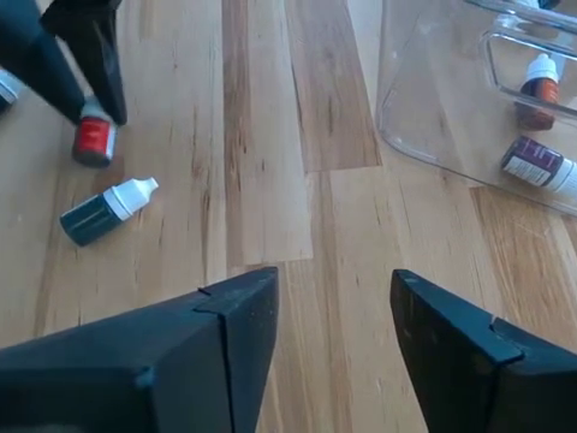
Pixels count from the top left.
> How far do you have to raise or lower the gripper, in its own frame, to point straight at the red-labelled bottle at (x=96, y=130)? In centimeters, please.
Shift 2.7 cm up.
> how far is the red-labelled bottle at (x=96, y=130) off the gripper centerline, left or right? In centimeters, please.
That's 12.1 cm left.
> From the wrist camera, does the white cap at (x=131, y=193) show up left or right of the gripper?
Left for the white cap at (x=131, y=193).
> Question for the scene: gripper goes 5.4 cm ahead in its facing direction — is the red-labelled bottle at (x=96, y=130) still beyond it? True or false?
true
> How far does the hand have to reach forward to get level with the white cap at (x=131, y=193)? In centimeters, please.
Close to 9.4 cm.
